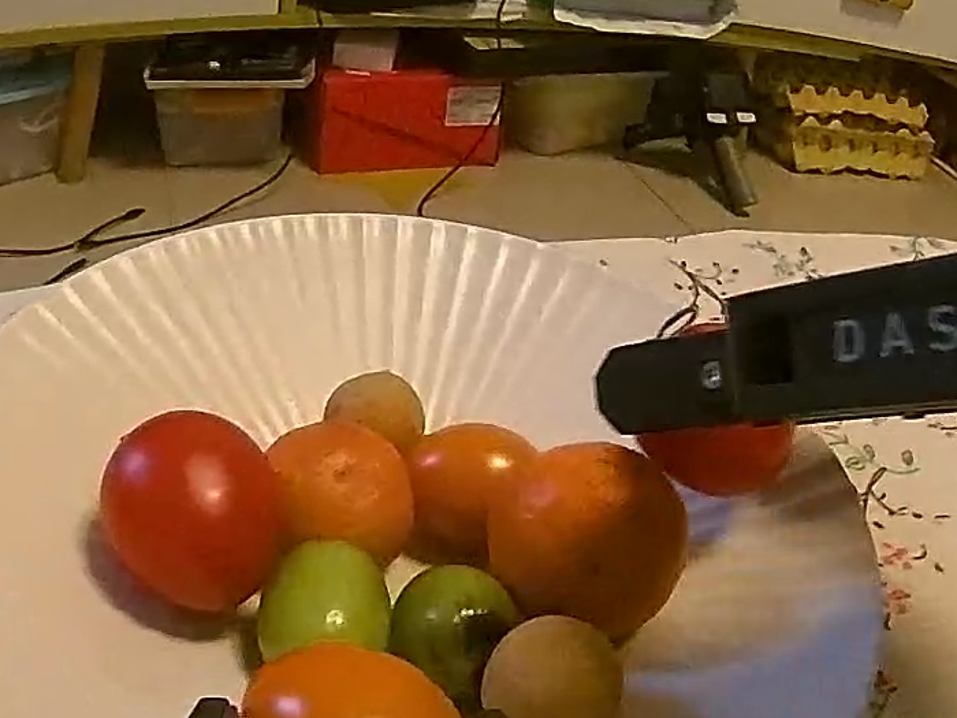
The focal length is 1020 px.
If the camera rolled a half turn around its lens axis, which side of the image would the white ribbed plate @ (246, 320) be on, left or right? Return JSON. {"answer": "right"}
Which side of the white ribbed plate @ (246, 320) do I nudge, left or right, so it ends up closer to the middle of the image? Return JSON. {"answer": "left"}
